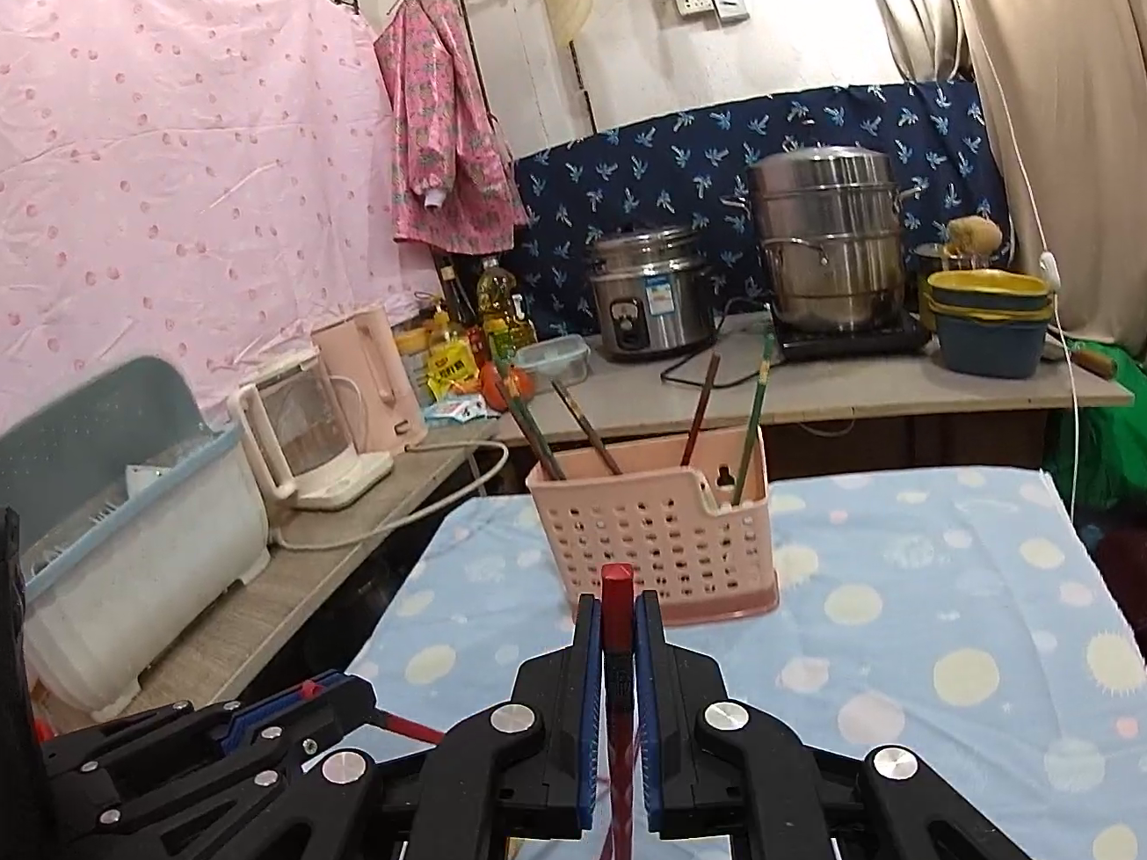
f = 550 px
the rice cooker real width (cm): 24
farther from viewpoint the pink basket vs the rice cooker: rice cooker
distance from the rice cooker located at <652, 285> to the blue spotted cloth located at <946, 618> (cm): 82
